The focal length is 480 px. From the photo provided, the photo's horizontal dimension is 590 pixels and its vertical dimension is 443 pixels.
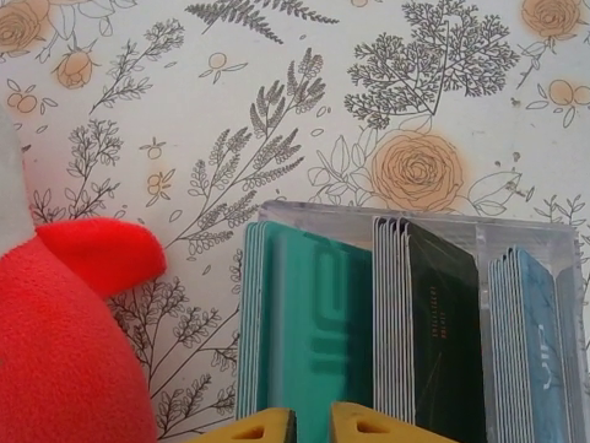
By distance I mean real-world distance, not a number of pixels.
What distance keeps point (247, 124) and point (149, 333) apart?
0.322 ft

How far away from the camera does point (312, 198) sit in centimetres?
20.6

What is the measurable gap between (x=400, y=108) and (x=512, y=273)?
10.1cm

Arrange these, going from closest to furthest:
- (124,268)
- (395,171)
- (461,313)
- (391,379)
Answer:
1. (391,379)
2. (461,313)
3. (124,268)
4. (395,171)

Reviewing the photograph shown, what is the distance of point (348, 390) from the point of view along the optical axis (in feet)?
0.443

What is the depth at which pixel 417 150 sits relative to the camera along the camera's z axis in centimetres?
21.1

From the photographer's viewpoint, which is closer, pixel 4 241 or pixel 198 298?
pixel 4 241

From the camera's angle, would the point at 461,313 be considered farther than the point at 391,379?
Yes

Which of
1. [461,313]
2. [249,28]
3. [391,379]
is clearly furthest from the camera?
[249,28]

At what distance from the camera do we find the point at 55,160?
21.3 centimetres

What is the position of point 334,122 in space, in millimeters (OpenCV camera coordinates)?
(17, -44, 216)

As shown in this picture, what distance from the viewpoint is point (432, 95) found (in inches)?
8.64

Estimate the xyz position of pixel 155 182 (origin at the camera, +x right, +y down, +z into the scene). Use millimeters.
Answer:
(-60, -17, 209)

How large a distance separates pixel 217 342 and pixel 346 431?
0.391ft

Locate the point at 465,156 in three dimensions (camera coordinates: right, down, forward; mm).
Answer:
(74, -28, 210)

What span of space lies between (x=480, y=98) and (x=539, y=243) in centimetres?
8.7

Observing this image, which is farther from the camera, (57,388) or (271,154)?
(271,154)

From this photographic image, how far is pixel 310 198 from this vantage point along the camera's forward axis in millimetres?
206

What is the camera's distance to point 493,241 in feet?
0.489

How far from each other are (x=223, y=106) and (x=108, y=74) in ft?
0.184

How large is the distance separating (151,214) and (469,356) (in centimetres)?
13.6

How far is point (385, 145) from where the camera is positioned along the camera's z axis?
0.212 meters

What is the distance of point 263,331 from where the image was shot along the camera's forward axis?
0.122 meters
